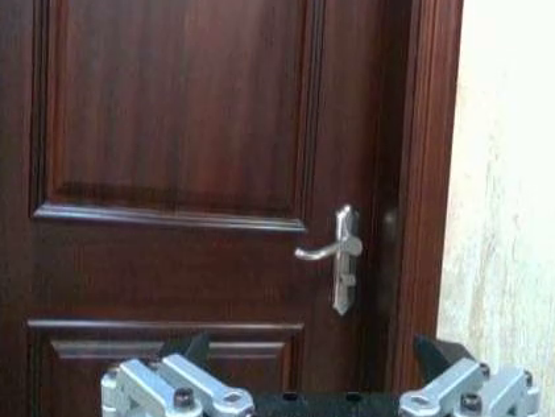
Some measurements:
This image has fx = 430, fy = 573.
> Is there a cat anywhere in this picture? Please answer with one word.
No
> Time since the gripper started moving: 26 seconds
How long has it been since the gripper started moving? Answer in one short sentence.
It has been 26 seconds since the gripper started moving.
> Camera distance of pixel (344, 374)?
84.1 centimeters.
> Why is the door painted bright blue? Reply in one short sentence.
The door isn't bright blue; it's a dark reddish brown.
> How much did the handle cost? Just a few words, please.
Can't tell from the photo.
